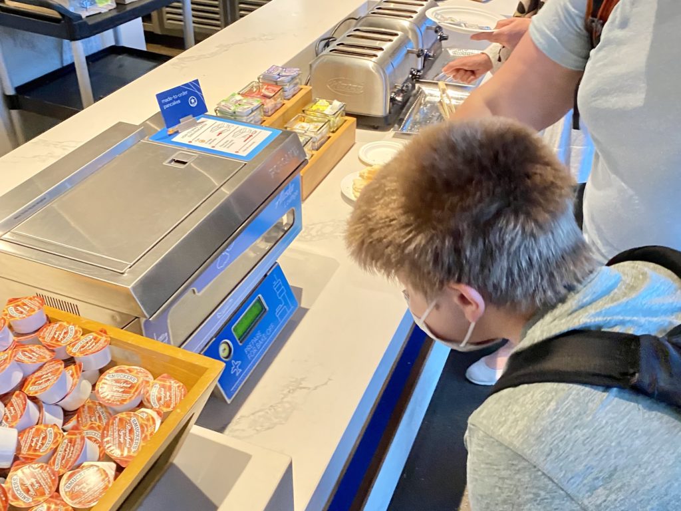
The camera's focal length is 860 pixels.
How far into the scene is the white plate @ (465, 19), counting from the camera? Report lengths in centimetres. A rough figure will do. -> That's 257 cm.
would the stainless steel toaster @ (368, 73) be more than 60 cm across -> No.
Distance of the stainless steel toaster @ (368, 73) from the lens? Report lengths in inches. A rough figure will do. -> About 86 in.
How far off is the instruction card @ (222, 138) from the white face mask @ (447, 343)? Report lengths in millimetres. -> 515 mm or so.
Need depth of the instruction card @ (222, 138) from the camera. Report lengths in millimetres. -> Somewhere near 1462 mm.
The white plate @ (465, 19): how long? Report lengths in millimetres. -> close to 235 mm
